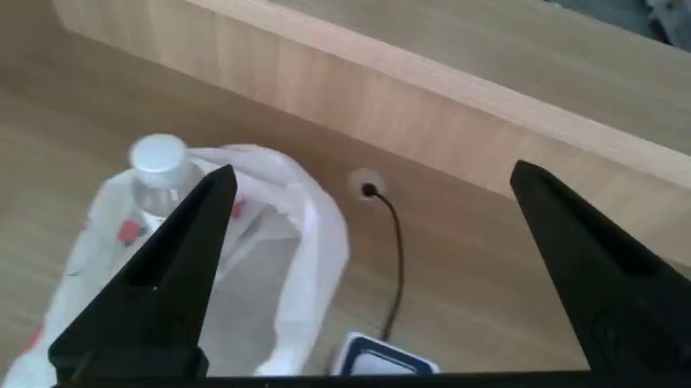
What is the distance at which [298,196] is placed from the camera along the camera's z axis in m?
0.350

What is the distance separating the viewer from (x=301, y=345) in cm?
26.3

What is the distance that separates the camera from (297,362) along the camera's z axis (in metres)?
0.259

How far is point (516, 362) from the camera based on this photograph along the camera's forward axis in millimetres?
413

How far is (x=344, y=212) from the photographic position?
0.483m

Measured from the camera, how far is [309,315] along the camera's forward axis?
0.901ft

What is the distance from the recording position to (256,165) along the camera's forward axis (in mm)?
366

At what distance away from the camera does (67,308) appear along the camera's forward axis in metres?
0.279

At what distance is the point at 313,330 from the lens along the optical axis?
0.277 meters
